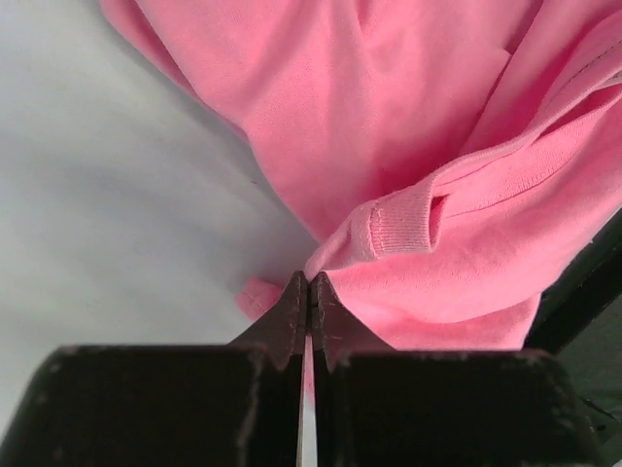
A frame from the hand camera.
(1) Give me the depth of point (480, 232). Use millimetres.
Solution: I'd estimate 167 millimetres.
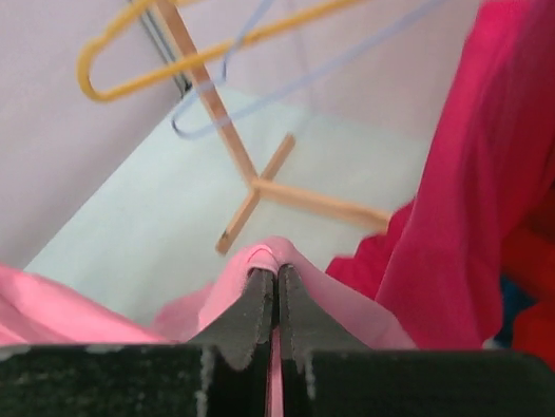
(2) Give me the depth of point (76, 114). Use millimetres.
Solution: I'd estimate 883 millimetres.
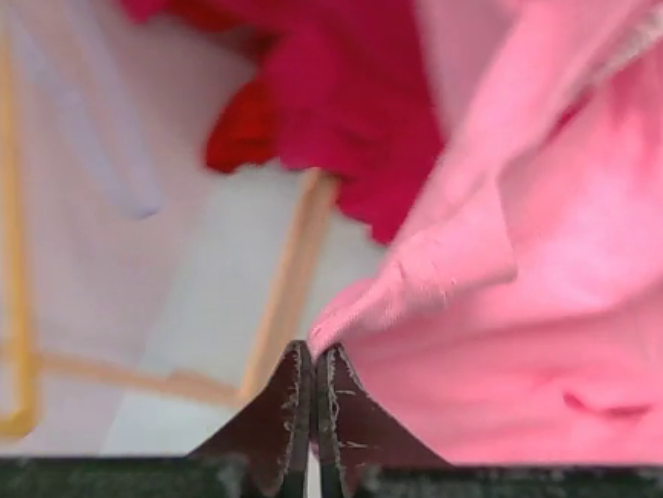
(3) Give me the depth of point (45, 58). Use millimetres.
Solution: I'd estimate 612 millimetres.
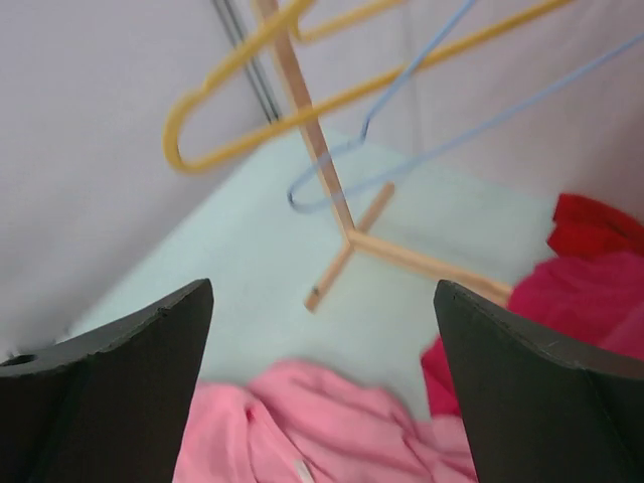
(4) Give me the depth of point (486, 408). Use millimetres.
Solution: I'd estimate 104 millimetres.
